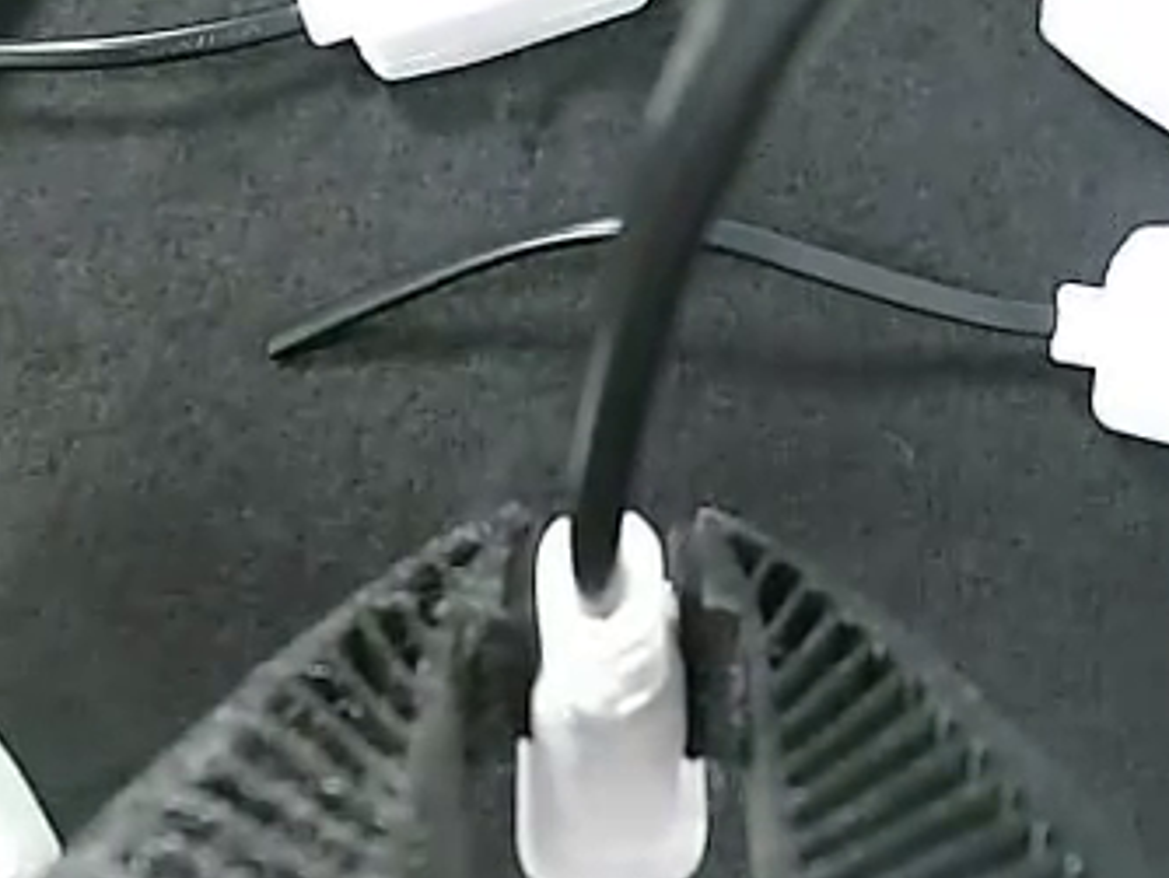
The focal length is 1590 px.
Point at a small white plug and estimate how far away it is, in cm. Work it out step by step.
Pixel: (614, 764)
Edges: (530, 703), (684, 703)
Apparent size = 684 - 530 = 154 px
Actual size ≈ 1.2 cm
Depth = focal length * actual size / apparent size = 1590 * 1.2 / 154 = 12.4 cm
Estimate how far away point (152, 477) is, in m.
0.25
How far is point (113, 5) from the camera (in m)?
0.28
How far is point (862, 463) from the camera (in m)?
0.24
